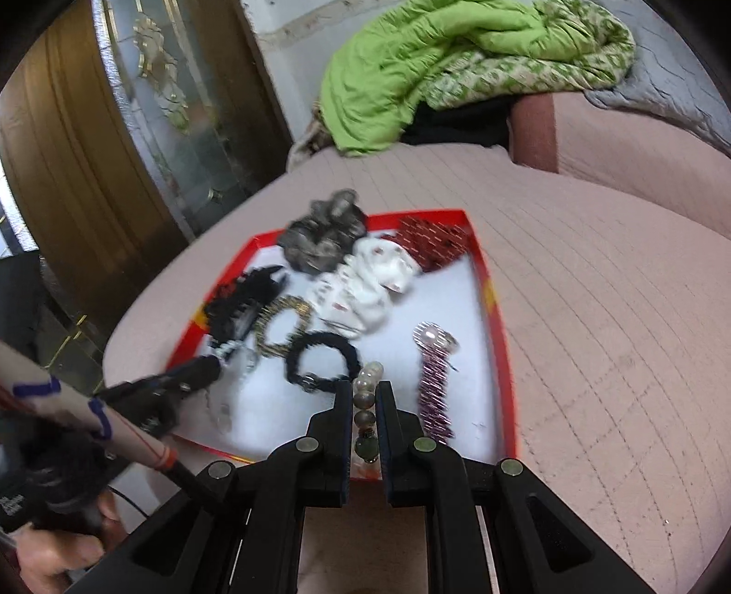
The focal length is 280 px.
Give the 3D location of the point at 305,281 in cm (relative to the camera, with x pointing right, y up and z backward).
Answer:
(-6.1, 1.6, -28.1)

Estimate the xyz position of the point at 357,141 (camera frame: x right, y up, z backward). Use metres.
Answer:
(-0.016, 0.355, -0.578)

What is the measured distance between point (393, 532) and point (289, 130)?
1254 mm

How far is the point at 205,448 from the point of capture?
0.15 meters

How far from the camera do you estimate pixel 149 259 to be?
69.1 centimetres

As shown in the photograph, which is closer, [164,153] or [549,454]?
[549,454]

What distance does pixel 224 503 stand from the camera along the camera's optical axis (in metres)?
0.05

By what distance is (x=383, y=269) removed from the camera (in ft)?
0.62

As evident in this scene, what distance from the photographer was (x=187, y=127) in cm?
67.8

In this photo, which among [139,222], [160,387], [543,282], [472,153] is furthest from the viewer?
[139,222]

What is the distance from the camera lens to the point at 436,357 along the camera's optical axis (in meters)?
0.18

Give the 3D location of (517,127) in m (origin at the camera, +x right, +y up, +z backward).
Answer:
(0.323, 0.368, -0.461)

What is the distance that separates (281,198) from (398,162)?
0.25 metres

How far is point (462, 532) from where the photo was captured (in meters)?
0.04

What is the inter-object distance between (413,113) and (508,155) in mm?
244

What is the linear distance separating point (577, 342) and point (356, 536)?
205 mm

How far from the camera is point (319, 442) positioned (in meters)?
0.07

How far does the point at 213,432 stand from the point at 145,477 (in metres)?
0.11

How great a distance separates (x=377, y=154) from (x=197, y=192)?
0.63 m

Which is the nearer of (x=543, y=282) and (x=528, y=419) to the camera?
(x=528, y=419)

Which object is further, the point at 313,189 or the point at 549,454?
the point at 313,189

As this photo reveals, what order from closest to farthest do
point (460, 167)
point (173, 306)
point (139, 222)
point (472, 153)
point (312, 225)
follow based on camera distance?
point (312, 225)
point (173, 306)
point (460, 167)
point (472, 153)
point (139, 222)

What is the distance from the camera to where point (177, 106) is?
616mm
